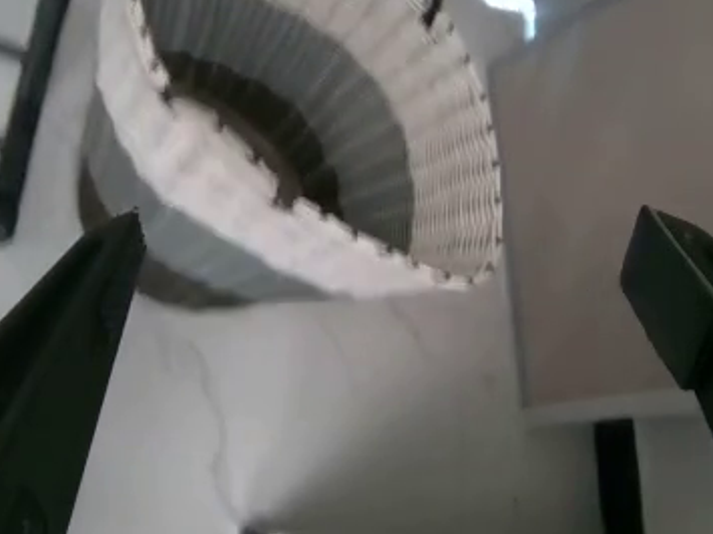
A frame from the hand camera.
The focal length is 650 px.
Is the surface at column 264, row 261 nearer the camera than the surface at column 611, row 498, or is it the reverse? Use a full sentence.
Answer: Measured from the camera, the closer of the surface at column 264, row 261 and the surface at column 611, row 498 is the surface at column 264, row 261.
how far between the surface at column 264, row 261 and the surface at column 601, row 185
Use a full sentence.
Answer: Between the surface at column 264, row 261 and the surface at column 601, row 185, the distance is 81.8 centimeters.
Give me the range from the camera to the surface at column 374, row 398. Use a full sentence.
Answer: The surface at column 374, row 398 has a depth from the camera of 109.8 centimeters.
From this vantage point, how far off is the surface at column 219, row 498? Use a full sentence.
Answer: The surface at column 219, row 498 is at a depth of 90.7 centimeters.
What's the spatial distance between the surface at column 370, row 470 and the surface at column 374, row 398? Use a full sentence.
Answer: A straight line from the surface at column 370, row 470 to the surface at column 374, row 398 would be 11.6 centimeters long.
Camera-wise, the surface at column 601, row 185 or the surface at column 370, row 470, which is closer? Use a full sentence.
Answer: Between the surface at column 601, row 185 and the surface at column 370, row 470, the lens is nearest to the surface at column 370, row 470.
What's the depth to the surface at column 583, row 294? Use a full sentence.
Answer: The distance from the camera to the surface at column 583, row 294 is 124.2 centimeters.
